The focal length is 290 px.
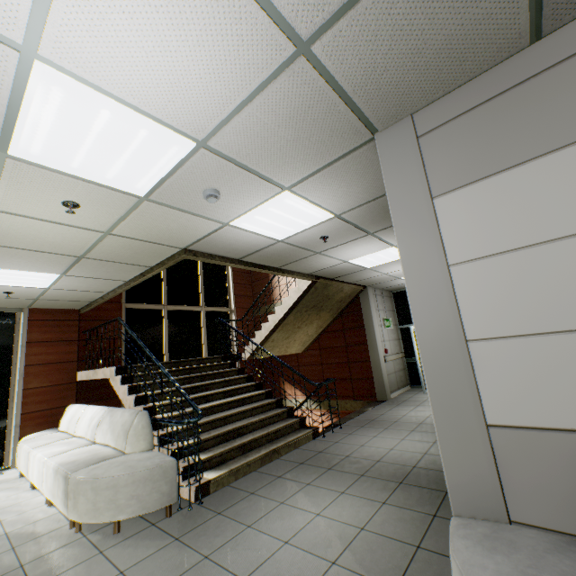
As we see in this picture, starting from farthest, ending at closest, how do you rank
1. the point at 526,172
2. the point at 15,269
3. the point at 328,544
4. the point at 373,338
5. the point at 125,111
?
the point at 373,338 → the point at 15,269 → the point at 328,544 → the point at 125,111 → the point at 526,172

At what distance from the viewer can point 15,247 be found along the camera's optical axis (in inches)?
141

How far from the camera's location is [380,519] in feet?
9.05

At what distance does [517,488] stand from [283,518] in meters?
2.27

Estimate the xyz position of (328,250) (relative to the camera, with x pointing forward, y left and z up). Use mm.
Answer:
(5043, -717, 654)

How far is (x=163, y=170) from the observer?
246 centimetres

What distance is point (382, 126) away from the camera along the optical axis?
2248mm

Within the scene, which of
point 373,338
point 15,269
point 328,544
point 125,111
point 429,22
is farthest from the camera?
point 373,338

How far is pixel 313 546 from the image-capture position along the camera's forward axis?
249 centimetres

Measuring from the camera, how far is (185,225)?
3496 mm

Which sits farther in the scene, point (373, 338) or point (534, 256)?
point (373, 338)

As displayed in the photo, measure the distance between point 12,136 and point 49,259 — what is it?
8.57 ft

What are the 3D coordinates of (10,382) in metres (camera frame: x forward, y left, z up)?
(6.21, 5.99, -2.03)

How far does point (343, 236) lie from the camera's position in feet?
14.6

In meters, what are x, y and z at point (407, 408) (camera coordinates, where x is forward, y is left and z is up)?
(6.93, -2.87, -2.89)

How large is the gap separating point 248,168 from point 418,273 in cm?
169

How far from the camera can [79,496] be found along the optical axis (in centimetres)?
312

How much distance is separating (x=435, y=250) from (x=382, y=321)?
7456mm

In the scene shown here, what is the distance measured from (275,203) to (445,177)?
5.77ft

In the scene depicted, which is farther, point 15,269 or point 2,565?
point 15,269

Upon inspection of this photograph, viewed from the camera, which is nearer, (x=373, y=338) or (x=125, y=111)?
(x=125, y=111)

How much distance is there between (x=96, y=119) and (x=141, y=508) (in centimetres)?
370

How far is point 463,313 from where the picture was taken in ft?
6.08
